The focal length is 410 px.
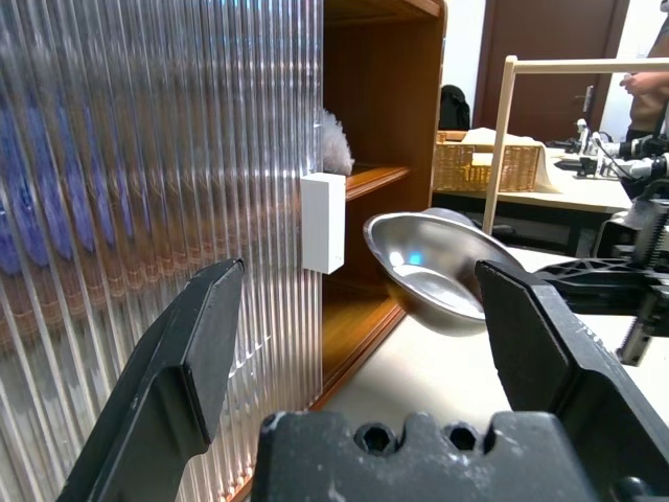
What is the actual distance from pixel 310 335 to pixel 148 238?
5.50 inches

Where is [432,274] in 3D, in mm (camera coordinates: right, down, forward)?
(80, 18, 339)

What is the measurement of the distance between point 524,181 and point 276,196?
989mm

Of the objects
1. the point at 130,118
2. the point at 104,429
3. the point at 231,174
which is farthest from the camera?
the point at 231,174

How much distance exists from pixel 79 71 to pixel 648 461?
0.154 metres

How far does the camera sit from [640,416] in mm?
63

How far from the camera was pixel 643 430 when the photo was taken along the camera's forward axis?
0.203 feet

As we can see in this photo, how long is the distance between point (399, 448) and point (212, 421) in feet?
0.126

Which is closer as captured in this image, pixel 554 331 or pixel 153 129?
pixel 554 331

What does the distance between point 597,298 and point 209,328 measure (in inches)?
9.22

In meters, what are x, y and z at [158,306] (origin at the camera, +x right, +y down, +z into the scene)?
(-0.068, 0.021, 0.159)

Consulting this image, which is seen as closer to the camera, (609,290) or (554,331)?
(554,331)

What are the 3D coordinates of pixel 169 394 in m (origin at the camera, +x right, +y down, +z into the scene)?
(-0.028, 0.024, 0.070)

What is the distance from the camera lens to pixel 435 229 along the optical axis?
34.9 cm

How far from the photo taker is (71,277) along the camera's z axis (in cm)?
12.5

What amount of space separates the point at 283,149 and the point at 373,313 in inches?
9.79

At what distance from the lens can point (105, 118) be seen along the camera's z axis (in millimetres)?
125

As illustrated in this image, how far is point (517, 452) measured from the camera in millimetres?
59

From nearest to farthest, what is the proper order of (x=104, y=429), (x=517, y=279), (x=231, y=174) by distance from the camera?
1. (x=104, y=429)
2. (x=517, y=279)
3. (x=231, y=174)

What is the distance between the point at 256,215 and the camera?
204mm

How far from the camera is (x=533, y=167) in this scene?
3.374 feet

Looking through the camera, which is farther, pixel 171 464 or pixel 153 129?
pixel 153 129

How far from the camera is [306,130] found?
0.733 feet
